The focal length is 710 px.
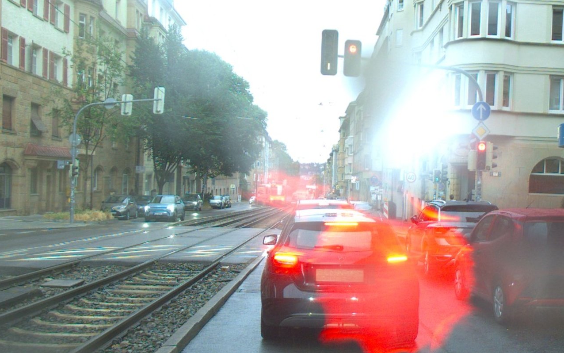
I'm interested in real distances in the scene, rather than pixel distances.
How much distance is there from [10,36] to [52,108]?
615 centimetres

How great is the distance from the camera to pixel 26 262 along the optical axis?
15299 mm

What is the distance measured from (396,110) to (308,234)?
2002 inches

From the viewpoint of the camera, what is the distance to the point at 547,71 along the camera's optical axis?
111 ft

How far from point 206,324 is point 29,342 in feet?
6.57

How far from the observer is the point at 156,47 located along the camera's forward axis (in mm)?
58797

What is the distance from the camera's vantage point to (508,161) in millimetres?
33761

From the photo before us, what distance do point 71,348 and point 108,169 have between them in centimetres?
4967

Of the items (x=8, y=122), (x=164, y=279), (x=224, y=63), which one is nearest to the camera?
(x=164, y=279)

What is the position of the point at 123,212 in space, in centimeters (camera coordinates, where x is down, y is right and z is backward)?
(213, -968, -4463)

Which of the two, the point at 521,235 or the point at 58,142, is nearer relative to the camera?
the point at 521,235

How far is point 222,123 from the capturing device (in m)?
59.0

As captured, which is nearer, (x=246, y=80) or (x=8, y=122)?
(x=8, y=122)

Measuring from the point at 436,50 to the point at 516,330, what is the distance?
35.5 meters

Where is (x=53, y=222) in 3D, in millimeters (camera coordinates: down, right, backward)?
(2214, -11493, -36996)

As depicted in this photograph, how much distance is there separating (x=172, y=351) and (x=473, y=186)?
33717 millimetres

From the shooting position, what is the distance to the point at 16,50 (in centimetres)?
3988

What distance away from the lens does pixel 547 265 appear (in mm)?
8795

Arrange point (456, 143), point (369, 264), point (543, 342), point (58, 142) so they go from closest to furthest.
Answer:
point (369, 264) < point (543, 342) < point (456, 143) < point (58, 142)

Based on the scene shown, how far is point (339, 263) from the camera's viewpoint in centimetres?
750

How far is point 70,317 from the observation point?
10.0 meters

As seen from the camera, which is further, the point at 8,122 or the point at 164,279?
the point at 8,122

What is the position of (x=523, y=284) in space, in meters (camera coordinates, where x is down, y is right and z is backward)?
(1.29, 3.02, -8.72)
